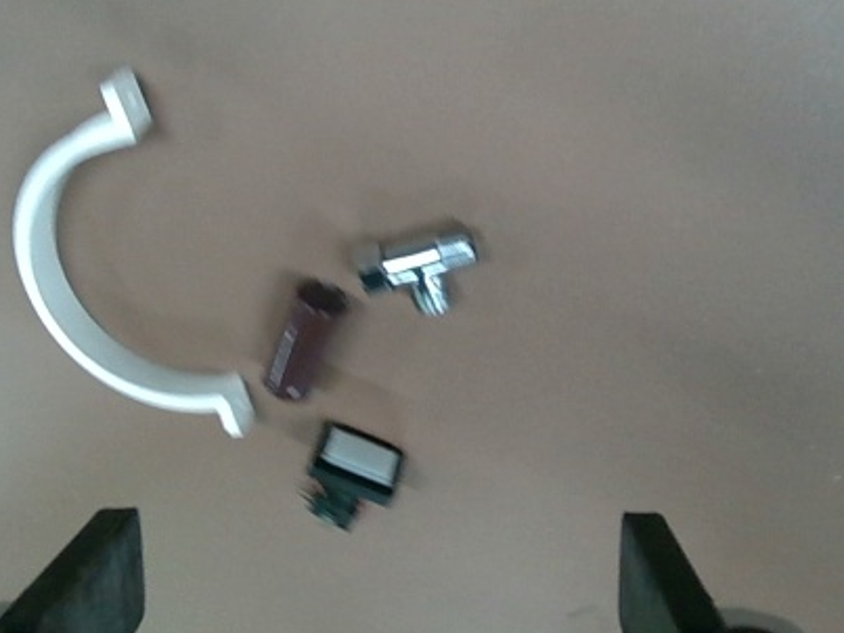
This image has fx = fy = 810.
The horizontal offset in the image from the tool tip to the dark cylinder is 1.9 in to the left.
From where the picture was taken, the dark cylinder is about 16.1 in away.
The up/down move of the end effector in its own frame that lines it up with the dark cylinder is 0.4 in up.
